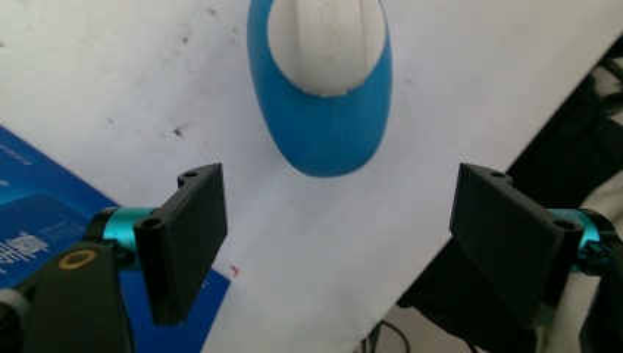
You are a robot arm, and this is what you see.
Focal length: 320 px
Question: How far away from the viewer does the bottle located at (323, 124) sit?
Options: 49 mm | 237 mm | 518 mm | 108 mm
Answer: 108 mm

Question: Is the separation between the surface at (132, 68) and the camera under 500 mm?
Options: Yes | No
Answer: Yes

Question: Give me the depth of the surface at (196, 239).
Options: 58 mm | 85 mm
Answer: 85 mm

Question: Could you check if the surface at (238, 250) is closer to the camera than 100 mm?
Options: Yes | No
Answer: No

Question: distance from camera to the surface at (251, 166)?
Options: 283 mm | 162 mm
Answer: 283 mm

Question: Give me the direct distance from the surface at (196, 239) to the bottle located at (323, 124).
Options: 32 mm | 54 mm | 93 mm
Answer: 54 mm

